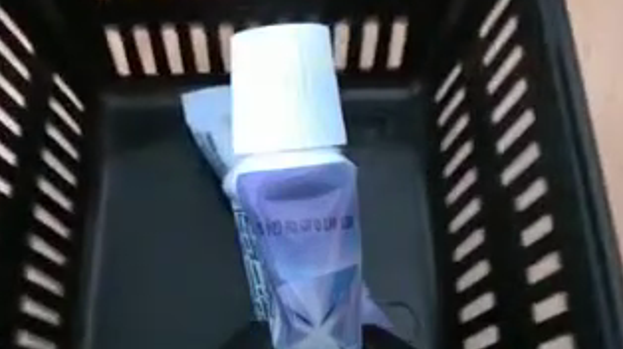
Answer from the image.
(1) Which way along the image's horizontal axis does the black basket located at column 66, row 296 need to go to meet the white cap located at column 286, row 108? Reply with left or right.
Solution: Right
(2) I need to know whether the white cap located at column 286, row 108 is too wide for fingers that open to 0.03 m. Is it?
Solution: No
(3) In comparison to the white cap located at column 286, row 108, how is the black basket located at column 66, row 296 placed relative to the camera: closer or farther?
Solution: Farther
(4) quick one: in the image, would the white cap located at column 286, row 108 go down or up to get to the black basket located at column 66, row 296?
Solution: Down
